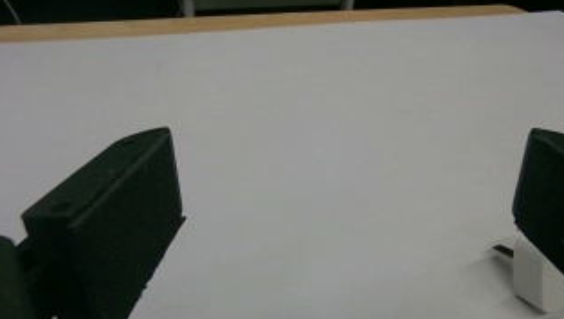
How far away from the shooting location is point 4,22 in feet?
5.218

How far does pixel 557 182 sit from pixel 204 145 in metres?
0.218

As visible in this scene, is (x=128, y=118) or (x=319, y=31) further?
(x=319, y=31)

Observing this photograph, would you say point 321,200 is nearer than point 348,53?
Yes

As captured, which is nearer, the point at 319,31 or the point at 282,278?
the point at 282,278

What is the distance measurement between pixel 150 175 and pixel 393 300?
137 mm

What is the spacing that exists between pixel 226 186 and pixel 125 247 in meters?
0.158

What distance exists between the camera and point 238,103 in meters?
0.311

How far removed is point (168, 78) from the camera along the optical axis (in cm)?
33.6

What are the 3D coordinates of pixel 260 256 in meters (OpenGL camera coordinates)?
(-0.010, -0.048, -0.195)

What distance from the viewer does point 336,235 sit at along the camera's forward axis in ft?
0.682

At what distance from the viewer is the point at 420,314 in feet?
0.564

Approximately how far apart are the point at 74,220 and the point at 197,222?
0.491 ft

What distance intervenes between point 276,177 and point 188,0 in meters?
1.677

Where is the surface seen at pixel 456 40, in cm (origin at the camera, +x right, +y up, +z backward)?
(21.3, 14.5, -45.7)

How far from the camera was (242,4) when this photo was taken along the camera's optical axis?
1856mm

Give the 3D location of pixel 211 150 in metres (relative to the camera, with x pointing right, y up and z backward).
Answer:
(-0.045, 0.006, -0.262)

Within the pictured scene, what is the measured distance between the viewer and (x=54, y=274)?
2.63 inches

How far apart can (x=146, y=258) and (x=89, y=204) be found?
21 mm

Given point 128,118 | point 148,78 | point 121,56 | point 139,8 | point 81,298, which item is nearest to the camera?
point 81,298

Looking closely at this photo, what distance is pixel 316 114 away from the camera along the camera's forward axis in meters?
0.305

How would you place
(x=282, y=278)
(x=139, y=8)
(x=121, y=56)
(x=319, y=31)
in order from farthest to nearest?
(x=139, y=8) > (x=319, y=31) > (x=121, y=56) > (x=282, y=278)

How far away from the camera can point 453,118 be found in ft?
1.023
